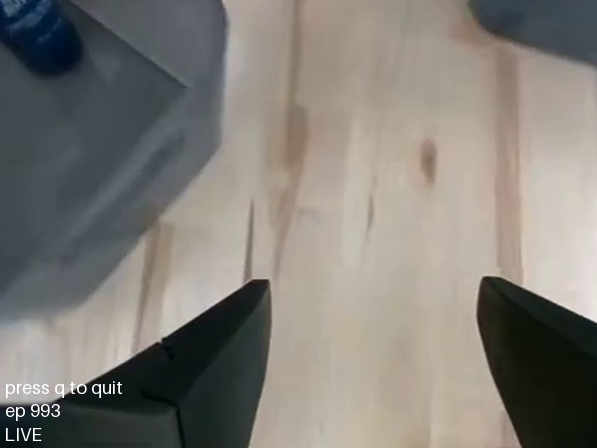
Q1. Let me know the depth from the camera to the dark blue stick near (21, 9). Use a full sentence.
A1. The scene depth at the dark blue stick near (21, 9) is 192 mm.

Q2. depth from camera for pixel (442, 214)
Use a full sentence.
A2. The z-distance from the camera to pixel (442, 214) is 231 mm.

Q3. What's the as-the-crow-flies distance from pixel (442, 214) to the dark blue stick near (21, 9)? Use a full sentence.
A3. Measured point to point, pixel (442, 214) and the dark blue stick near (21, 9) are 195 mm apart.

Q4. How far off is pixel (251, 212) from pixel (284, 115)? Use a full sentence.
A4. Between pixel (284, 115) and pixel (251, 212), the distance is 51 mm.

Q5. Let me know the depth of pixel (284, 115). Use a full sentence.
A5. From the viewpoint of this photo, pixel (284, 115) is 238 mm away.

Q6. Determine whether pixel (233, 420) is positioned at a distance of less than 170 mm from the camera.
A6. Yes.

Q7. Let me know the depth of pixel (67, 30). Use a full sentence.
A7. The depth of pixel (67, 30) is 218 mm.

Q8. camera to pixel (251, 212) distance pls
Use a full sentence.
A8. Looking through the camera, pixel (251, 212) is about 227 mm away.

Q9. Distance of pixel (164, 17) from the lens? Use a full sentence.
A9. The estimated depth of pixel (164, 17) from the camera is 195 mm.

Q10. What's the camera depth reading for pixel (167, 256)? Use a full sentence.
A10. In camera coordinates, pixel (167, 256) has a depth of 221 mm.

